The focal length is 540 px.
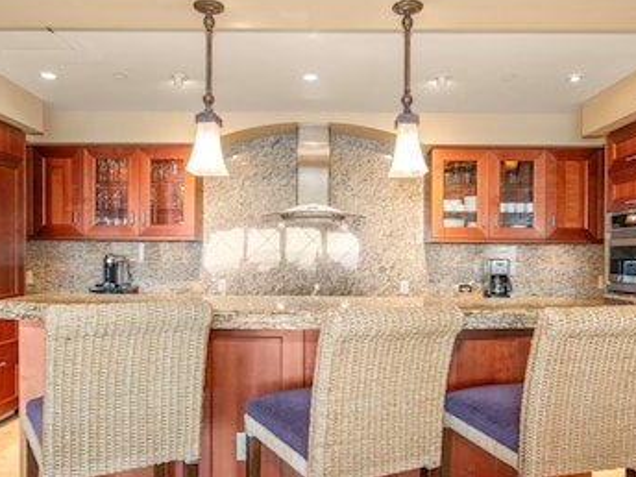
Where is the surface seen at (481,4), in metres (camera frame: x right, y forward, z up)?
(0.69, 2.39, 0.98)

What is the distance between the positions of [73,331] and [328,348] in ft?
2.23

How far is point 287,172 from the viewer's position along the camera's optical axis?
4.83m

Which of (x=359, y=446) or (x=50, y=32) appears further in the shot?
(x=50, y=32)

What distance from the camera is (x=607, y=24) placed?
2.55 metres

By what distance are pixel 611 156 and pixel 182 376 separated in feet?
12.3

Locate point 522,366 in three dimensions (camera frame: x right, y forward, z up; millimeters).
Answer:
(808, 2111, -512)

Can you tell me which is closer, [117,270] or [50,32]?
[50,32]

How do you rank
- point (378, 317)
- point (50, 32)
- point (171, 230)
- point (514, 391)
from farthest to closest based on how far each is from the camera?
point (171, 230) → point (50, 32) → point (514, 391) → point (378, 317)

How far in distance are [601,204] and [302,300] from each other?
3179 millimetres

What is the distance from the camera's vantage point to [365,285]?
4.73 m

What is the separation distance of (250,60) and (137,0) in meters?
1.13

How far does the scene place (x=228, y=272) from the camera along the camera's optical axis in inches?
187

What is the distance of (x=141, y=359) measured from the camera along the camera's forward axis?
1544 mm

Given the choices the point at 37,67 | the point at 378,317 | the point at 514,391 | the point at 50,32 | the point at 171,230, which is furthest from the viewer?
the point at 171,230

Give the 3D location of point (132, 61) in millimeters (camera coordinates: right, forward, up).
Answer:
(-1161, 3502, 1090)

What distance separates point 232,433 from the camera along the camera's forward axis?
2.14 m

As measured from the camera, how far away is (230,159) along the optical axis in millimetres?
4836

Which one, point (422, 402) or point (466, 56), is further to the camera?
point (466, 56)

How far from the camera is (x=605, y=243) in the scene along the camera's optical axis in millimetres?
4112

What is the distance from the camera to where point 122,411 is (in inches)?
60.6

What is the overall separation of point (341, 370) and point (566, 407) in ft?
2.19

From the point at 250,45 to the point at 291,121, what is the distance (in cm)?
129
